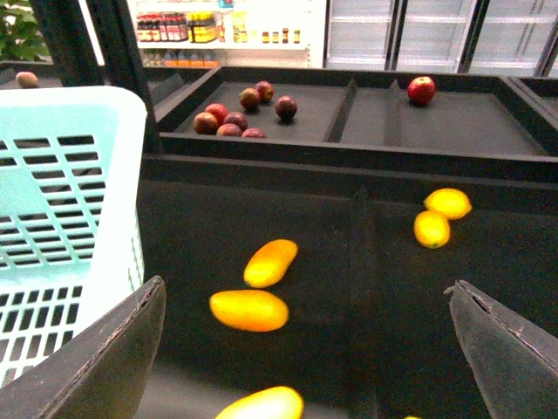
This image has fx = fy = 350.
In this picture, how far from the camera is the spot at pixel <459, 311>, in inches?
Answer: 3.8 in
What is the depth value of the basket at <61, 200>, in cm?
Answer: 32.7 cm
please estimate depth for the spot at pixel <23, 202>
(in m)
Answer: 0.312 m
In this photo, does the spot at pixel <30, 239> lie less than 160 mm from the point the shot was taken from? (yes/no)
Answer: no
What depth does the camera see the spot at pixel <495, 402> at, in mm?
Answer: 83 mm
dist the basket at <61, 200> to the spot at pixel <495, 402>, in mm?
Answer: 361 mm
